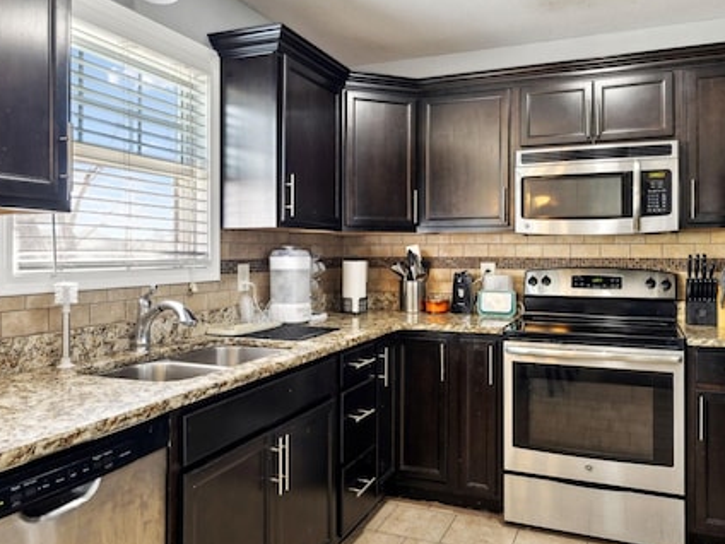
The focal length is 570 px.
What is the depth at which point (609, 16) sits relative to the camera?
2929mm

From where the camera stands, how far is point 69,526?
1.30 meters

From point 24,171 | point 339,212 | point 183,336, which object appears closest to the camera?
point 24,171

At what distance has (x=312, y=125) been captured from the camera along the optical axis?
2.88m

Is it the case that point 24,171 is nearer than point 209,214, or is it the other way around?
point 24,171

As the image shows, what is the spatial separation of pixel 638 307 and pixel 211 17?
256 centimetres

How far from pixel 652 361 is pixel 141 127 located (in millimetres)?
2367

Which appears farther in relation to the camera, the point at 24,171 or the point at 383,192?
the point at 383,192

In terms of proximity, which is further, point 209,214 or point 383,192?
point 383,192

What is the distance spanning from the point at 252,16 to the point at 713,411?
9.44 feet

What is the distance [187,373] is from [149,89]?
1.14 m

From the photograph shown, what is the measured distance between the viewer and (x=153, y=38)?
229 cm

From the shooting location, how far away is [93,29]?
2.05 m

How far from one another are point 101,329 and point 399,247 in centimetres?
202

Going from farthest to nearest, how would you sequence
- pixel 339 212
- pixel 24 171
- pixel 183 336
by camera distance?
1. pixel 339 212
2. pixel 183 336
3. pixel 24 171

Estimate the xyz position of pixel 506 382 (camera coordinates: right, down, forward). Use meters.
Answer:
(0.70, 0.53, 2.77)

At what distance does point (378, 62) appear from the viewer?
372 cm

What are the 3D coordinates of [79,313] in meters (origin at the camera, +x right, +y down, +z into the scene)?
(-0.97, 0.14, 2.02)

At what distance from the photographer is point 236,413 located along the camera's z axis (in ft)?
5.91

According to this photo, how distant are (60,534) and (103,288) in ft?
3.32

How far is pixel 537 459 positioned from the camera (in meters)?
2.71

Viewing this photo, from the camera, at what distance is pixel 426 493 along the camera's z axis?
3.01 metres

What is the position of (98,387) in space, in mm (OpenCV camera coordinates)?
(-741, 324, 1651)
